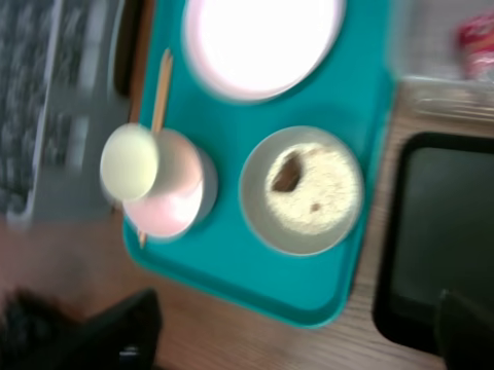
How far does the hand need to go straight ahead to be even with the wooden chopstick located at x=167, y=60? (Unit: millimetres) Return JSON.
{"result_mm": 371}
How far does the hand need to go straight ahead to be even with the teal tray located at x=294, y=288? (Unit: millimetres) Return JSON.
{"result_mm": 213}
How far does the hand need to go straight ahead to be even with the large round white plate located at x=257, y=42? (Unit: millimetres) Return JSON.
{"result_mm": 331}
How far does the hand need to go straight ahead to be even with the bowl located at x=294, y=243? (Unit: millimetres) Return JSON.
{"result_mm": 212}
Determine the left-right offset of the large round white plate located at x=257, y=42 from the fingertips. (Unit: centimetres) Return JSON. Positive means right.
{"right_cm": -4.7}
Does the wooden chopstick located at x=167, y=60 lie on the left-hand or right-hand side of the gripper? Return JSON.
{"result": "left"}
